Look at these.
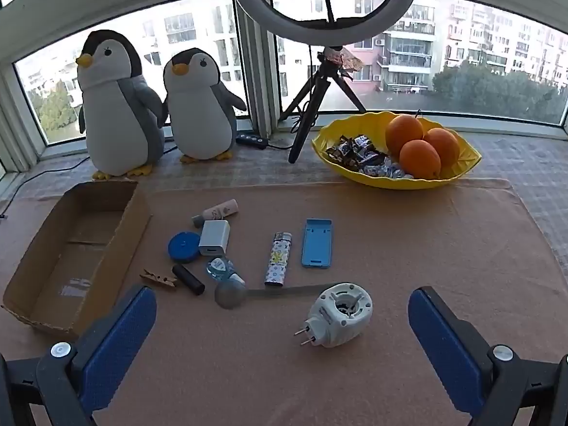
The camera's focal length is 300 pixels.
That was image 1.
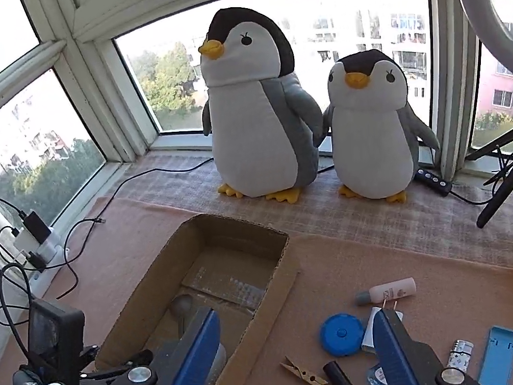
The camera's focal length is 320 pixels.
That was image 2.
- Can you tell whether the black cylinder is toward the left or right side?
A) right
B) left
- A
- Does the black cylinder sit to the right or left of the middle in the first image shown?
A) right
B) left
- B
